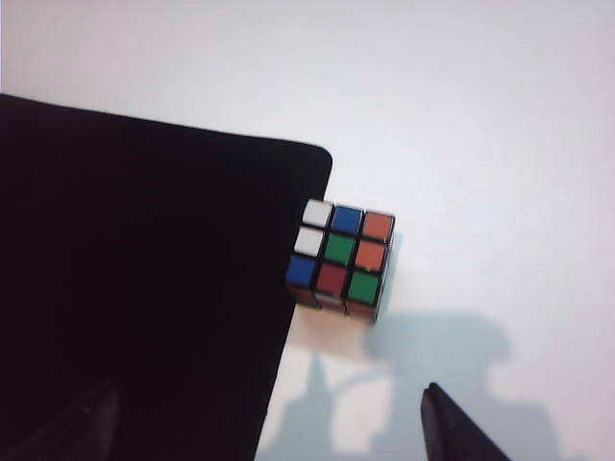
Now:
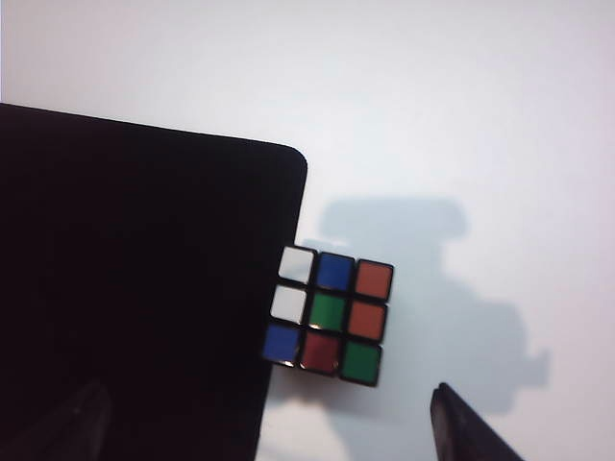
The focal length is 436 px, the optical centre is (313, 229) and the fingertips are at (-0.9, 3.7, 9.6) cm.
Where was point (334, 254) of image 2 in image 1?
[347, 208]
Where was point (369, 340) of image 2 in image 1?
[372, 271]
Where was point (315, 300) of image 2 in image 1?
[330, 239]
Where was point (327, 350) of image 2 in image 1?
[337, 277]
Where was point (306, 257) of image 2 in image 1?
[325, 209]
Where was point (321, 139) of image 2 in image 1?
[339, 142]
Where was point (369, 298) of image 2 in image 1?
[373, 239]
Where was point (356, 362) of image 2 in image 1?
[360, 286]
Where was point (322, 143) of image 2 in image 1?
[341, 146]
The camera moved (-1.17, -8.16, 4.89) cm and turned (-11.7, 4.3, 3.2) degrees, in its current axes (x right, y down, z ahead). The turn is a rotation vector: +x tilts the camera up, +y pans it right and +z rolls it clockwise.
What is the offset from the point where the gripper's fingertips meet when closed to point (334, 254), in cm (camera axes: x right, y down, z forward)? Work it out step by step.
In image 1: (347, 208)
Lens distortion: small
Without the rotation = (347, 208) rotated by (11.7, -4.3, -3.2) degrees = (311, 116)
Disparity in y = 116 - 254 = -138 px
Pixels from centre = 116 - 229 = -113 px
Depth = (focal length * move down - pixels from centre * move ahead) / disparity = (436 * (-8.16) - (-113) * 4.89) / (-138) = (-3557.76 - (-552.57)) / (-138) = -3005.19 / (-138) = 21.8 cm
Right of the camera = (x - centre x) * depth / focal length = (334 - 313) * 21.8 / 436 = 1.1 cm
Down from the camera = (y - centre y) * depth / focal length = (254 - 229) * 21.8 / 436 = 1.2 cm
Offset = (right, down, depth) - fingertips = (1.1, 1.2, 21.8) - (-0.9, 3.7, 9.6) = (2.0, -2.5, 12.2) cm
Would closing now pinch that exact spot? no
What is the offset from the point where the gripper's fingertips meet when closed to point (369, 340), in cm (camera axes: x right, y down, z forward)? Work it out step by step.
In image 1: (372, 271)
Lens distortion: small
Without the rotation = (372, 271) rotated by (11.7, -4.3, -3.2) degrees = (339, 179)
Disparity in y = 179 - 340 = -161 px
Pixels from centre = 179 - 229 = -50 px
Depth = (focal length * move down - pixels from centre * move ahead) / disparity = (436 * (-8.16) - (-50) * 4.89) / (-161) = (-3557.76 - (-244.5)) / (-161) = -3313.26 / (-161) = 20.6 cm
Right of the camera = (x - centre x) * depth / focal length = (369 - 313) * 20.6 / 436 = 2.6 cm
Down from the camera = (y - centre y) * depth / focal length = (340 - 229) * 20.6 / 436 = 5.2 cm
Offset = (right, down, depth) - fingertips = (2.6, 5.2, 20.6) - (-0.9, 3.7, 9.6) = (3.5, 1.5, 11.0) cm
Would closing now pinch that exact spot? no
